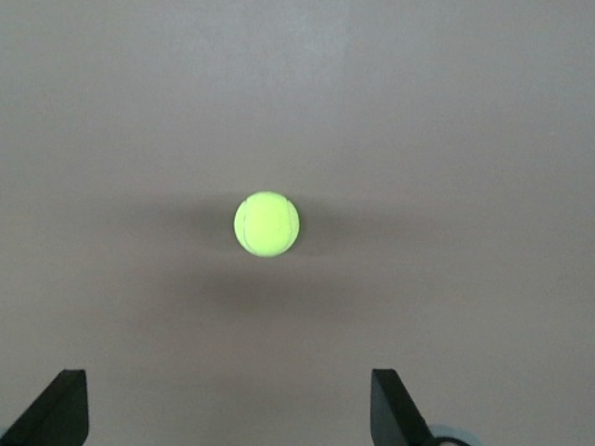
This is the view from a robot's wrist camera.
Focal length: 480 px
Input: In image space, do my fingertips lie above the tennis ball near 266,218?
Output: No.
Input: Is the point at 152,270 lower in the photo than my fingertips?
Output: No.
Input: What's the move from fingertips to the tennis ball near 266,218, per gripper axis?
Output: Right: 0.6 inches, up: 0.5 inches, forward: 12.2 inches.
